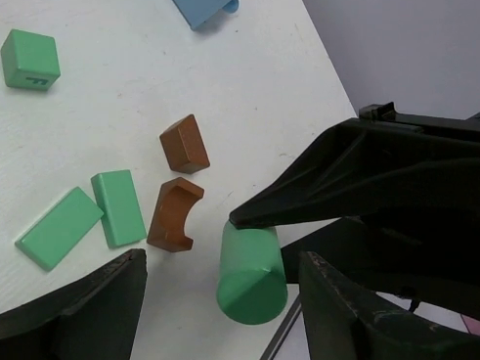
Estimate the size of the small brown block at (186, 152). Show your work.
Real size ≈ 4.9 cm
Endpoints: (176, 123), (193, 172)
Size in pixels = √((193 − 176)² + (172 − 123)²) = 52 px
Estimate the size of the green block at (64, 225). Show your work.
Real size ≈ 6.0 cm
Endpoints: (30, 258), (92, 200)
Size in pixels = √((92 − 30)² + (258 − 200)²) = 85 px
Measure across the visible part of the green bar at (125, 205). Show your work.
Real size ≈ 2.9 cm
Endpoints: (104, 211), (138, 202)
Size in pixels = √((138 − 104)² + (211 − 202)²) = 35 px
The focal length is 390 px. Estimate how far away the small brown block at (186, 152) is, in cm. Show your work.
Distance from the camera = focal length × real size / size in pixels = 390 × 4.9 / 52 = 36.8 cm
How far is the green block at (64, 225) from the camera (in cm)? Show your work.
Distance from the camera = focal length × real size / size in pixels = 390 × 6.0 / 85 = 27.5 cm
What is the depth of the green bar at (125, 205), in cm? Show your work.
Distance from the camera = focal length × real size / size in pixels = 390 × 2.9 / 35 = 32.3 cm
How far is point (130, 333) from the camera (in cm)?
13.1
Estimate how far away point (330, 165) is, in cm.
19.7
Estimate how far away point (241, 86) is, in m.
0.46
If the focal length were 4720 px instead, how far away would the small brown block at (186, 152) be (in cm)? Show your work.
Distance from the camera = focal length × real size / size in pixels = 4720 × 4.9 / 52 = 444.8 cm
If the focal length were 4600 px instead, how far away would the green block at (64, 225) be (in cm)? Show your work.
Distance from the camera = focal length × real size / size in pixels = 4600 × 6.0 / 85 = 324.7 cm
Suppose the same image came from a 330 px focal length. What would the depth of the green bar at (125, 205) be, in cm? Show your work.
Distance from the camera = focal length × real size / size in pixels = 330 × 2.9 / 35 = 27.3 cm
